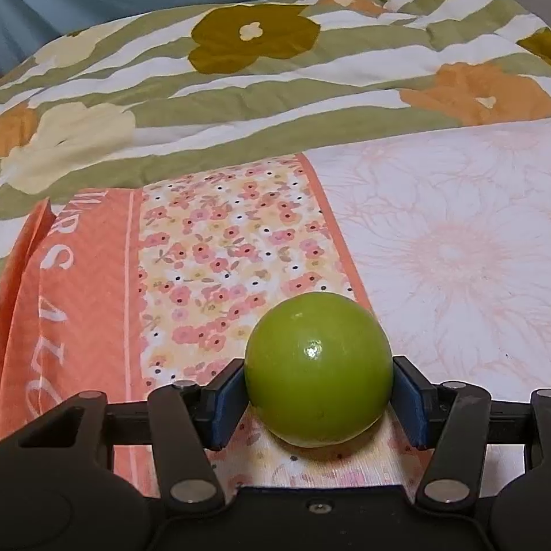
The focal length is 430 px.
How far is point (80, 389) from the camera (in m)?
0.17
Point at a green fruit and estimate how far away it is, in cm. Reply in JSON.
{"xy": [319, 373], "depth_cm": 12.1}
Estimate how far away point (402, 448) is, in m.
0.15
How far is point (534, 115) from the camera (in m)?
0.62
